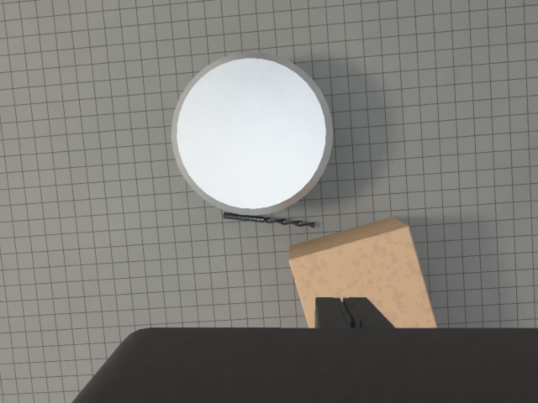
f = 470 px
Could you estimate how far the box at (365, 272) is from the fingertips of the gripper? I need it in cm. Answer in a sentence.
The straight-line distance between the gripper tips and the box is 9.4cm.
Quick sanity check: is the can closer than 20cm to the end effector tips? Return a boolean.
true
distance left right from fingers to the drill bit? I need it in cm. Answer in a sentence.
To be in line with the drill bit, the fingertips should slide 2.4cm left.
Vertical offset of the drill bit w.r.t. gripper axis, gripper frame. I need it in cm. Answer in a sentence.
From the hand camera's perspective, the drill bit is offset from the gripper centerline by 1.4cm up.
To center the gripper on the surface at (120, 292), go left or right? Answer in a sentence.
Compared with the jaws, the surface at (120, 292) is off to the left.
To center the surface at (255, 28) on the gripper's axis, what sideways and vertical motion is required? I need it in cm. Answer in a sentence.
In the plane perpendicular to the gripper's axis, the tool must move to align with the surface at (255, 28) by 3.0cm left and 12.5cm up.
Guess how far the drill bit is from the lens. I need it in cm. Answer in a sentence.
The distance from the camera to the drill bit is 27.7cm.
